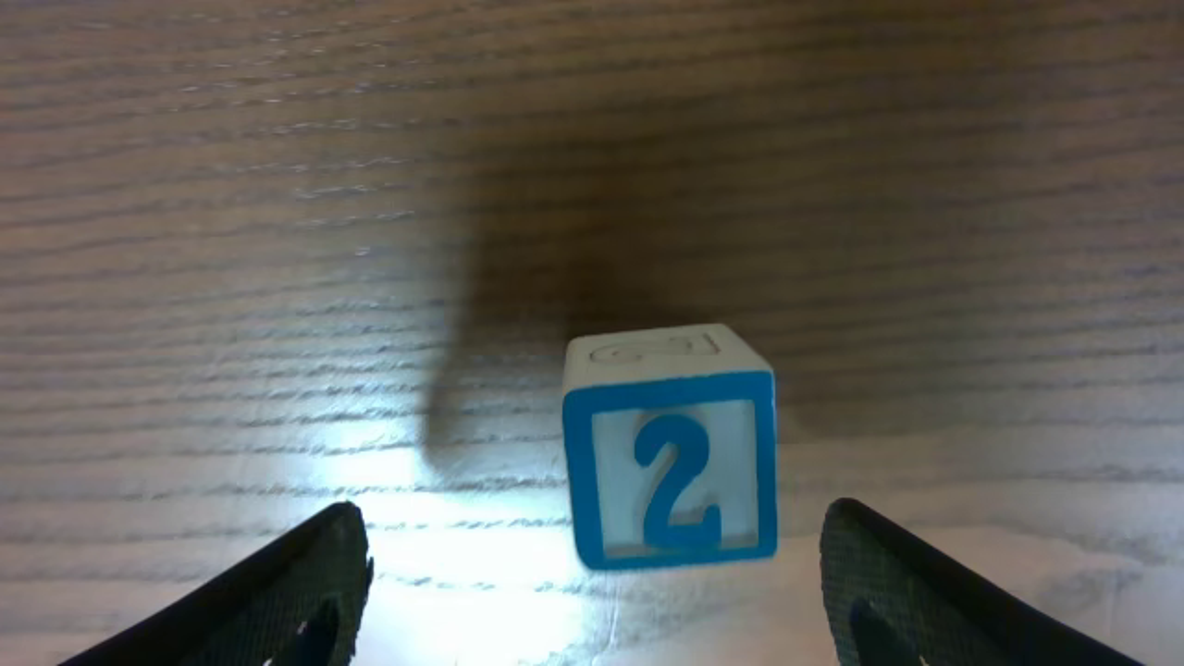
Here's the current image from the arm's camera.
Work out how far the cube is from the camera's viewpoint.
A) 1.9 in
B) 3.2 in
B) 3.2 in
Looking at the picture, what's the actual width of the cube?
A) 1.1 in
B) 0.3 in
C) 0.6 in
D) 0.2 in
A) 1.1 in
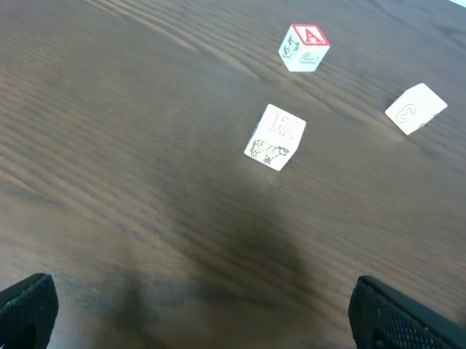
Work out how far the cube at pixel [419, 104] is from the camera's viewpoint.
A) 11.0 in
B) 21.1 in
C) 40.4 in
A) 11.0 in
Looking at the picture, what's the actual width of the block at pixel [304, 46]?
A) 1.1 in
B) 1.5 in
B) 1.5 in
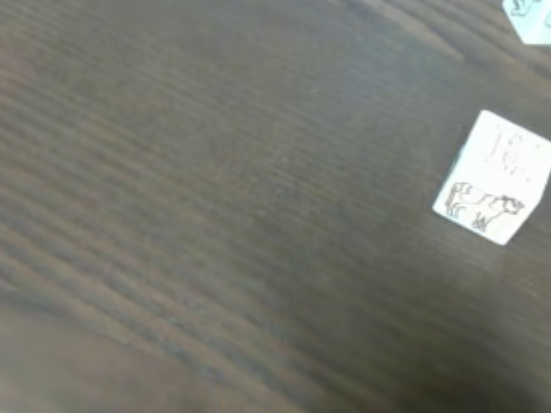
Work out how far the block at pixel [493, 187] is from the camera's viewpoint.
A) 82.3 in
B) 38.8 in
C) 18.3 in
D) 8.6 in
D) 8.6 in
